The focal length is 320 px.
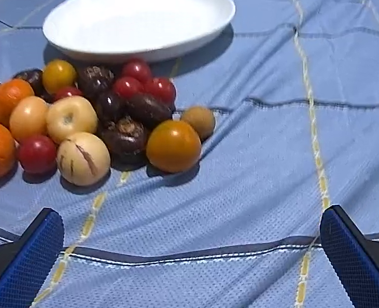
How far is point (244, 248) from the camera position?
0.573 feet

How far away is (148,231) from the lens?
197 millimetres

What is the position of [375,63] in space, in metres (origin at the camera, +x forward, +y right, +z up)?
(0.329, 0.226, 0.104)

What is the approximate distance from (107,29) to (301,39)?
0.860 feet

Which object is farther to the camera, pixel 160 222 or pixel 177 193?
pixel 177 193

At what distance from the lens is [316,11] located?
440 mm

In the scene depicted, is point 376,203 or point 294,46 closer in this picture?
point 376,203

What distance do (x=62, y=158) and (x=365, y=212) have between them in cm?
21.8

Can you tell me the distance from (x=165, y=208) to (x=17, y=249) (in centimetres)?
13.4

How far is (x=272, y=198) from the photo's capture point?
21.1cm

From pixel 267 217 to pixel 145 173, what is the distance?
9.7cm

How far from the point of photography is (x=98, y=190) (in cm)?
22.7

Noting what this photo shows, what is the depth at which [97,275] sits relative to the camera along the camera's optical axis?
174 millimetres

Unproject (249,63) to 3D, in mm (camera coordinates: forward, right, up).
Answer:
(332, 65, 97)

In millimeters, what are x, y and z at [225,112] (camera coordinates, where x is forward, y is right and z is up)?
(285, 32, 38)

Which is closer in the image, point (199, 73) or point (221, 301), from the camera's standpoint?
point (221, 301)

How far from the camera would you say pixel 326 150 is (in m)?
0.246

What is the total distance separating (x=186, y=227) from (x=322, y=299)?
0.095 metres

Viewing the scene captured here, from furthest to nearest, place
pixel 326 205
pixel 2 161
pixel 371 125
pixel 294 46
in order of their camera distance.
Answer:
pixel 294 46 > pixel 371 125 > pixel 2 161 > pixel 326 205

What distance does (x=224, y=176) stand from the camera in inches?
9.21

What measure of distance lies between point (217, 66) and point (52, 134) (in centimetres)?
19.2

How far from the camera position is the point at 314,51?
1.160 feet

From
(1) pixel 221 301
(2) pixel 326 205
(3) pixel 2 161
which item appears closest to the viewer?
(1) pixel 221 301
